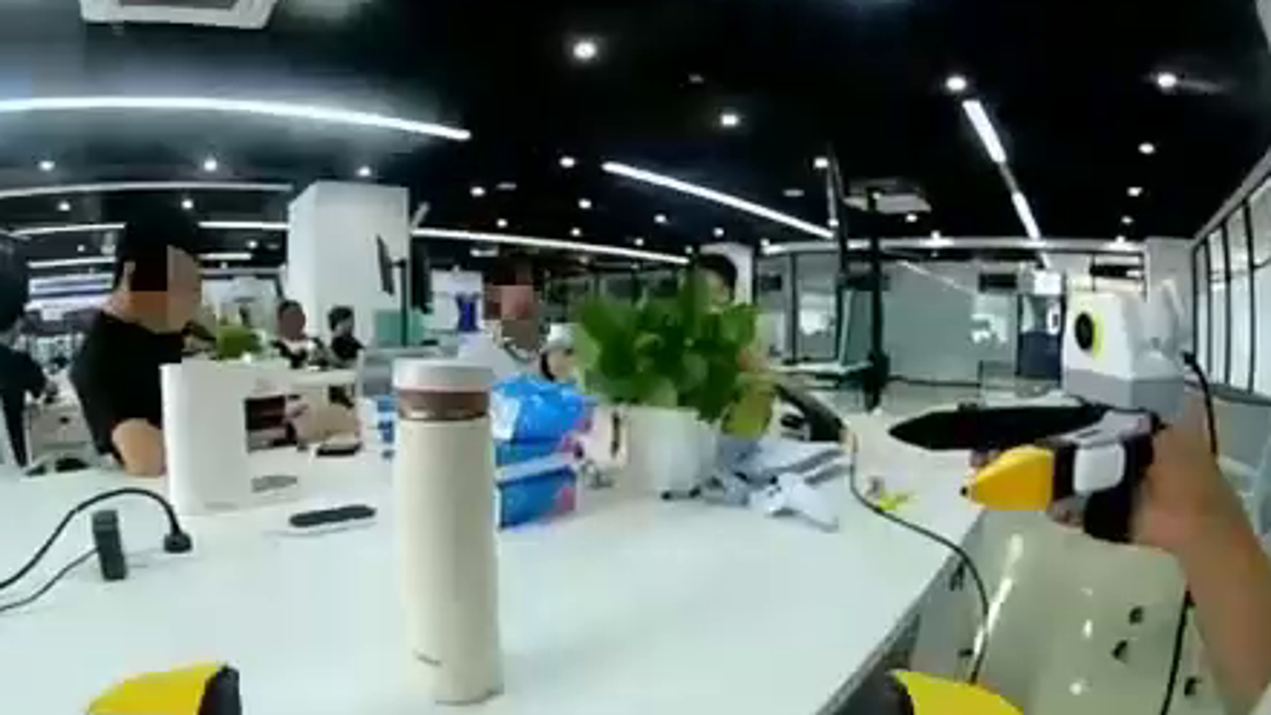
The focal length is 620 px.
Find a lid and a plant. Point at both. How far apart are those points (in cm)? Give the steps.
Lid: pixel (422, 373), depth ≈ 34.5 cm
Plant: pixel (664, 350), depth ≈ 83.9 cm
Gap in the image plane ≈ 21.3 cm
Depth gap = 83.9 − 34.5 = 49.4 cm
Straight-line distance = √(gap in the image plane² + depth gap²) = √(21.3² + 49.4²) = 53.8 cm
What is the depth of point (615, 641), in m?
0.462
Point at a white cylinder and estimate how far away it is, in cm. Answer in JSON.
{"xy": [442, 442], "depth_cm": 34.7}
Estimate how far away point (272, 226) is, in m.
5.495
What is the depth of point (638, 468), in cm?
92.5
